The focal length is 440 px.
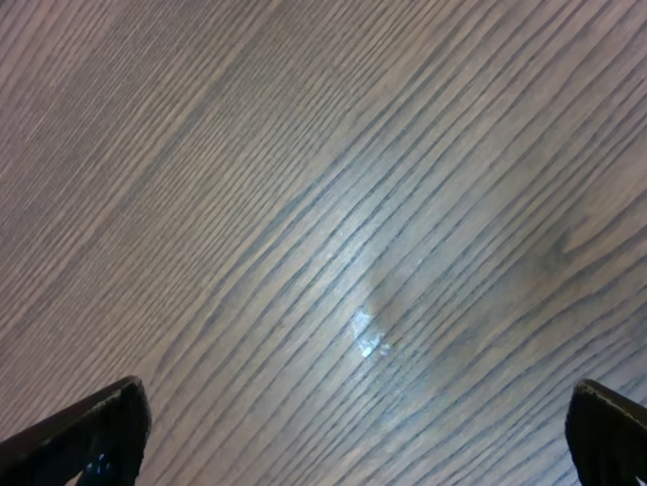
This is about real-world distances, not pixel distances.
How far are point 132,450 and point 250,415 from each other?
172 mm

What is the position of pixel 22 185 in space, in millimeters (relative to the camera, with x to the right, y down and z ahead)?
(-201, -38, 306)

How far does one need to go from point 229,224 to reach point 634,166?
0.213m

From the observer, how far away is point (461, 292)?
0.220 meters

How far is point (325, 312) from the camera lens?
0.793 ft

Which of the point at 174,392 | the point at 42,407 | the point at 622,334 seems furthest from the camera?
the point at 42,407

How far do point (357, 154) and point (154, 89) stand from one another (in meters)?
0.136

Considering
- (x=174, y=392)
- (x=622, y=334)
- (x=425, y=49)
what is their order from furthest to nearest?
1. (x=174, y=392)
2. (x=425, y=49)
3. (x=622, y=334)

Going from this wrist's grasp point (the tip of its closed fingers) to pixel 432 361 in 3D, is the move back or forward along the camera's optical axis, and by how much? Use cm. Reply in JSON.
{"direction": "forward", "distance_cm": 12.9}

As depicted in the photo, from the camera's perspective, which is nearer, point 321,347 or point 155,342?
point 321,347

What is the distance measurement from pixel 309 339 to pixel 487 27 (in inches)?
7.46

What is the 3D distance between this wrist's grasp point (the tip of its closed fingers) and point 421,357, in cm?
14.1

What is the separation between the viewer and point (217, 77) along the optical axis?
263mm

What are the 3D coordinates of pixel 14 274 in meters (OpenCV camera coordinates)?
(-0.207, 0.021, 0.308)

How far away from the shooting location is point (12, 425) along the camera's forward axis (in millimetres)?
307

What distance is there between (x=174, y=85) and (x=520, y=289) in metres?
0.231

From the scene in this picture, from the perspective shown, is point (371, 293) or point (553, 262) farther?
point (371, 293)

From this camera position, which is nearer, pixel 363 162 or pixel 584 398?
pixel 584 398

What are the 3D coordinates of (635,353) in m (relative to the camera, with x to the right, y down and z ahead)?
(0.148, 0.052, 0.195)

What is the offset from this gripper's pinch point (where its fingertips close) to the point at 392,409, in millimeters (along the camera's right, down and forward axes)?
(30, 54, 135)

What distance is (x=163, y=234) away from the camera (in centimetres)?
27.3

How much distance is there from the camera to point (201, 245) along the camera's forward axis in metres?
0.265

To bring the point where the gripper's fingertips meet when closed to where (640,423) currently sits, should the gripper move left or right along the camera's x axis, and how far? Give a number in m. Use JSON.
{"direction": "right", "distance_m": 0.046}

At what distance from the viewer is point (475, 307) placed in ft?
0.714

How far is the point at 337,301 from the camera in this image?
24.0cm

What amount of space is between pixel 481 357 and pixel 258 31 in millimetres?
219

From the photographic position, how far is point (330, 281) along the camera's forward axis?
241 mm
